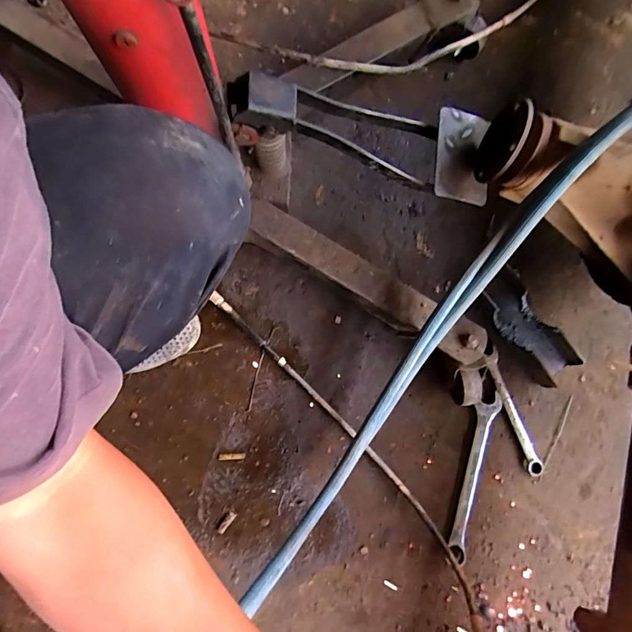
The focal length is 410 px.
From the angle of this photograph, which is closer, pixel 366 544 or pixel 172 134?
pixel 172 134

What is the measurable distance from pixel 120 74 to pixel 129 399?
429 mm

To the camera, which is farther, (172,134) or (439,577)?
(439,577)

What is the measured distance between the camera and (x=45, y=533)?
0.26m

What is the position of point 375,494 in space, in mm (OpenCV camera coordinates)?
(88, 263, 605)

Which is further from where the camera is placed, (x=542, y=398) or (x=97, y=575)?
(x=542, y=398)

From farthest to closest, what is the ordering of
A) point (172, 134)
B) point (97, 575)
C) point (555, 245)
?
1. point (555, 245)
2. point (97, 575)
3. point (172, 134)

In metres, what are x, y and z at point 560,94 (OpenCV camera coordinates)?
(0.403, -0.365, 0.675)

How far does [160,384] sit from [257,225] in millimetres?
278

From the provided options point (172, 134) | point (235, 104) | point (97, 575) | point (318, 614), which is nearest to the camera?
point (172, 134)

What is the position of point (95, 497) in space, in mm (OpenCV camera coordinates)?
(-150, 123, 278)

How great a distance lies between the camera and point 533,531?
60.2 centimetres

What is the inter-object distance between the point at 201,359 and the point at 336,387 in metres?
0.21

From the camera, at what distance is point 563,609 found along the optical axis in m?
0.58

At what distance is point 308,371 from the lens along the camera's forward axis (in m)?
0.63

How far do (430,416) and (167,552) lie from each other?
0.43m

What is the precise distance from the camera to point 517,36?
699 millimetres

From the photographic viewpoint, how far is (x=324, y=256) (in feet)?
1.94

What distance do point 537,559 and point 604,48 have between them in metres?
0.83

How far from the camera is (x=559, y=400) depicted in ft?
2.05

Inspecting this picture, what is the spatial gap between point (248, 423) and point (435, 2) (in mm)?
689

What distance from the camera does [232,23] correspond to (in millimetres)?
689

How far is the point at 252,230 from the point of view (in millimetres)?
597
